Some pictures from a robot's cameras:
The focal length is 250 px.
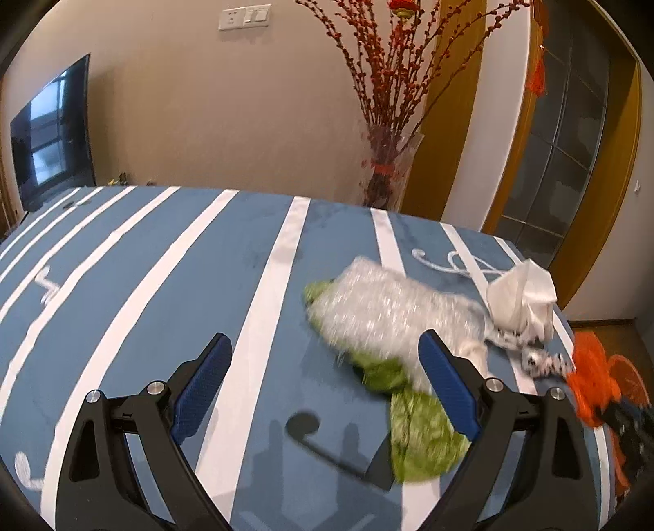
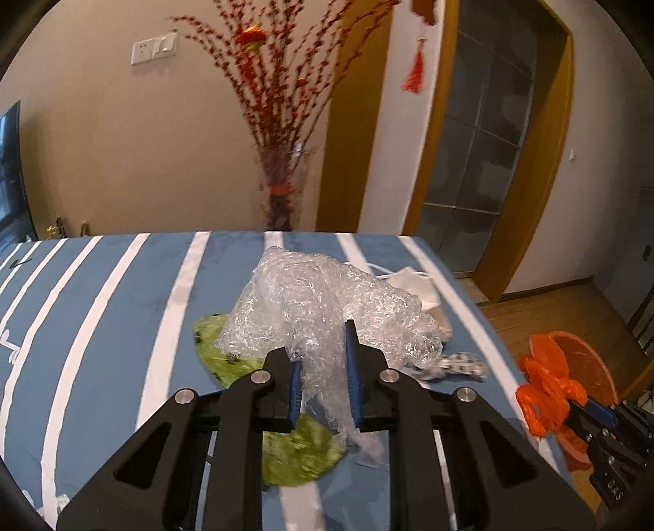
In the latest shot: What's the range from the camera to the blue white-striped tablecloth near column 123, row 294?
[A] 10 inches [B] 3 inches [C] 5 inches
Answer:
[A] 10 inches
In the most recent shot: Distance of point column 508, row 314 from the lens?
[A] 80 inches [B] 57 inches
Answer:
[B] 57 inches
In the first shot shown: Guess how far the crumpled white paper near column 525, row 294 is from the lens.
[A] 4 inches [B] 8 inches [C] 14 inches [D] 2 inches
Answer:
[B] 8 inches
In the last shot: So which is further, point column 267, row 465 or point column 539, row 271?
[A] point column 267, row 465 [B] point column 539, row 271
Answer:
[B] point column 539, row 271
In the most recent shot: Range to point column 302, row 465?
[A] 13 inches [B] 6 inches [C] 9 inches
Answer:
[B] 6 inches
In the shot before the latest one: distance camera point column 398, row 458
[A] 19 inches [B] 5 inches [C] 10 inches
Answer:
[B] 5 inches
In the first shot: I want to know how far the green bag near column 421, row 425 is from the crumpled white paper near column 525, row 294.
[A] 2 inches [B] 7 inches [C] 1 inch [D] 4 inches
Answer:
[B] 7 inches
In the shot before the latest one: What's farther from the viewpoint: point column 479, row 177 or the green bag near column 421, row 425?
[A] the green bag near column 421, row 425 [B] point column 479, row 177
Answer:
[B] point column 479, row 177
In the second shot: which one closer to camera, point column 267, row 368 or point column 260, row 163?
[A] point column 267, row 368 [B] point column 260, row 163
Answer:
[A] point column 267, row 368
